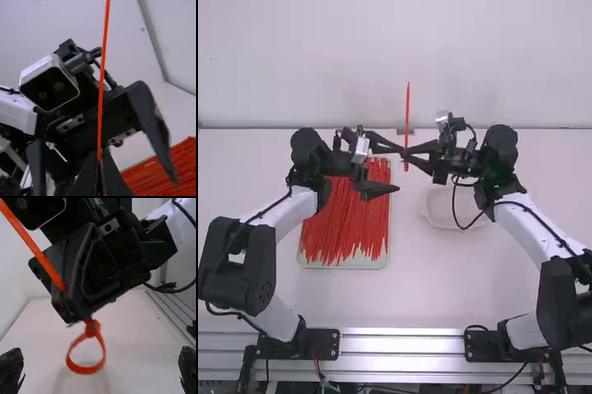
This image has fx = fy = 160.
[request] Is the camera closer to pixel (x=145, y=278) than to pixel (x=178, y=209)? Answer in JSON.
[reply] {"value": true}
[request] Pick the nearer of pixel (x=142, y=382) and pixel (x=119, y=246). Answer in JSON.
[reply] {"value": "pixel (x=119, y=246)"}
[request] Quick one: depth of pixel (x=131, y=245)? (Unit: m) Answer in JSON.
[reply] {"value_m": 0.143}
